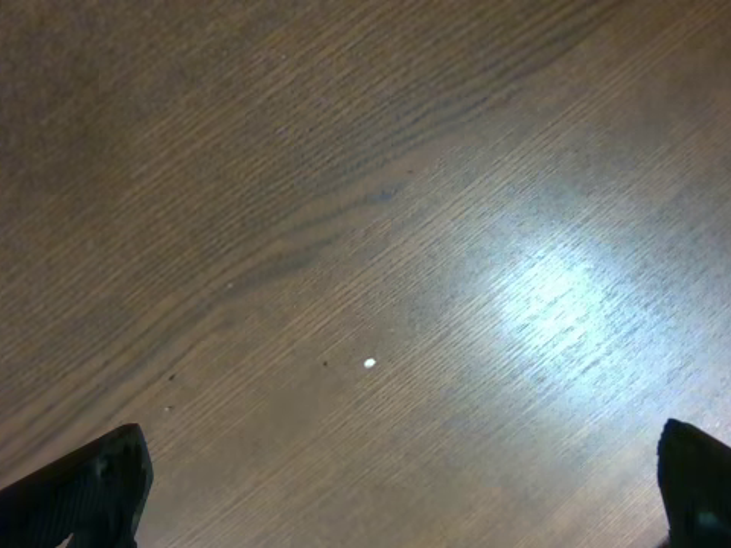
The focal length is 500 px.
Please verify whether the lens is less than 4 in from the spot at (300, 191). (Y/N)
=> N
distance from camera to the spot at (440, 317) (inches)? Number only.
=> 9.8
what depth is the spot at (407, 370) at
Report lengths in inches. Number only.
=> 9.9
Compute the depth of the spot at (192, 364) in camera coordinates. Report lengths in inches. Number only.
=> 8.9
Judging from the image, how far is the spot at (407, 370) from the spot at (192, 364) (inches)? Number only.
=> 4.0
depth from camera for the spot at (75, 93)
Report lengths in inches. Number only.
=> 7.5
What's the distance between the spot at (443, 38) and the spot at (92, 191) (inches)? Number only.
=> 6.4
